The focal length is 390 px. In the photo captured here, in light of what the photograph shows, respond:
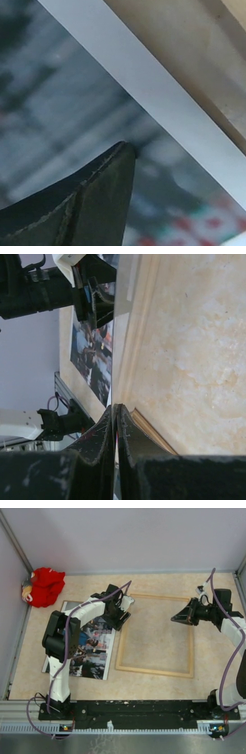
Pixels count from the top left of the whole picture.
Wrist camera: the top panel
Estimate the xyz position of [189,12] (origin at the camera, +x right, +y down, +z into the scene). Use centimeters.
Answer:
(2.2, -3.7, 12.7)

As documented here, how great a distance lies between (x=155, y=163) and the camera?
0.159 meters

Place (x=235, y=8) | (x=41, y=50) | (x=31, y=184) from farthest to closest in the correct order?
(x=31, y=184) > (x=41, y=50) > (x=235, y=8)

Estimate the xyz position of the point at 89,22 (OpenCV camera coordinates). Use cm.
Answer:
(-1.1, -3.4, 13.7)

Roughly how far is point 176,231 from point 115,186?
6.6 centimetres

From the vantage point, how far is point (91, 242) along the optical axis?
0.340 feet

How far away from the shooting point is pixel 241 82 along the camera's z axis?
0.446ft

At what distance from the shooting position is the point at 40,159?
17.0 centimetres

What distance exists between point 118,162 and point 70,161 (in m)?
0.045

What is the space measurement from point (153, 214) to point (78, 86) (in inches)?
2.58

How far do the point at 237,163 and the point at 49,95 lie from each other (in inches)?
3.03

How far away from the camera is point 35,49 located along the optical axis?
5.77 inches

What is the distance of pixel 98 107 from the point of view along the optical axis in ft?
0.495

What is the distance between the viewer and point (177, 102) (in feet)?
0.473

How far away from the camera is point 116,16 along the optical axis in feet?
0.438

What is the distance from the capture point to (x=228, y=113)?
5.65 inches

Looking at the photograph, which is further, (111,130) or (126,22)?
(111,130)

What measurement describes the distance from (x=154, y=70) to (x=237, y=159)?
0.162 ft

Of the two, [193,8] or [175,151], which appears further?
[175,151]

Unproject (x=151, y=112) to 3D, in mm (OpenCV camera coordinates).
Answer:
(11, -4, 148)

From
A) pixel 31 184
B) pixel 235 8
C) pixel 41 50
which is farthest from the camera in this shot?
pixel 31 184

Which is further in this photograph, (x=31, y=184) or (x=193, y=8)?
(x=31, y=184)

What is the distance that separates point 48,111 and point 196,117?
5.6 cm
